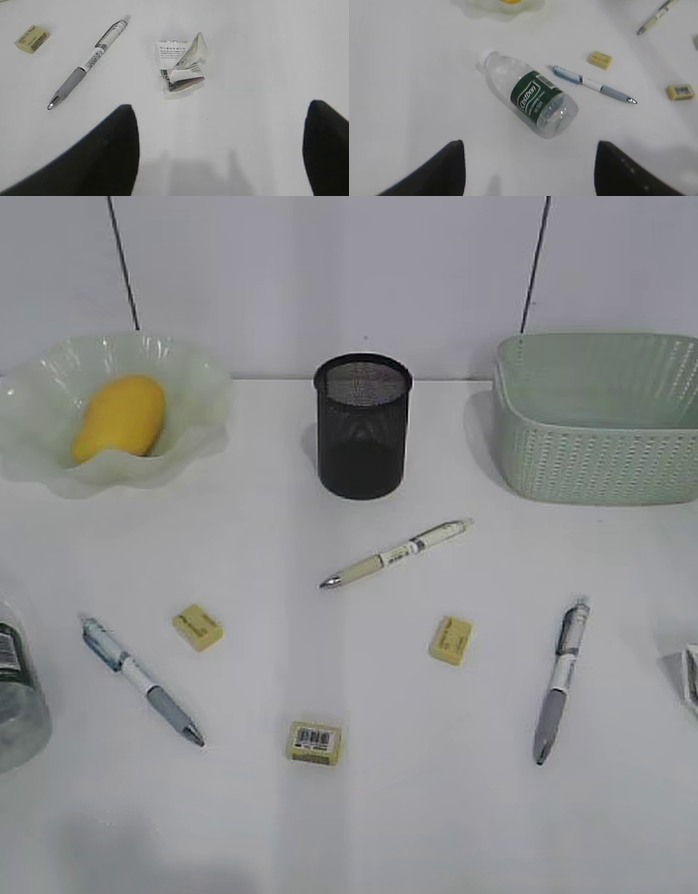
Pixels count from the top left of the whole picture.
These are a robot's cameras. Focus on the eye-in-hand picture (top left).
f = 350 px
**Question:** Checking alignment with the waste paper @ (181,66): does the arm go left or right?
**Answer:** Left

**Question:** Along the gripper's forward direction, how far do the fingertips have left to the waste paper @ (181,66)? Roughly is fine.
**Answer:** 25 cm

